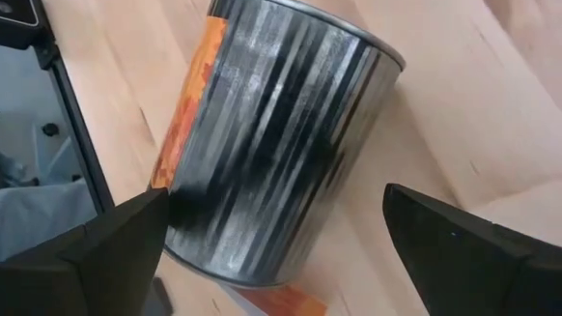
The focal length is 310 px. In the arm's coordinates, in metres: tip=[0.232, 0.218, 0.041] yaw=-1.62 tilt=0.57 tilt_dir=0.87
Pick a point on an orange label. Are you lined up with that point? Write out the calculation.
Orange label: pixel (192, 97)
Spot straight below the gripper: (280, 197)
Error right in the image: about -0.026 m
Error up in the image: about 0.034 m
Image right, in the arm's axes = (cos(yaw), sin(yaw)) = (cos(-1.62), sin(-1.62)) = (-0.049, -0.999)
Image up, in the arm's axes = (-sin(yaw), cos(yaw)) = (0.999, -0.049)
Move = error right * image right + error up * image up = -0.026 * (-0.049, -0.999) + 0.034 * (0.999, -0.049) = (0.035, 0.024) m
Target = tip + move = (0.232, 0.218) + (0.035, 0.024) = (0.267, 0.242) m
Length of the move = sqrt(0.035^2 + 0.024^2) = 0.042 m
Lined up (within 0.02 m)? 0.042 >= 0.02, so no
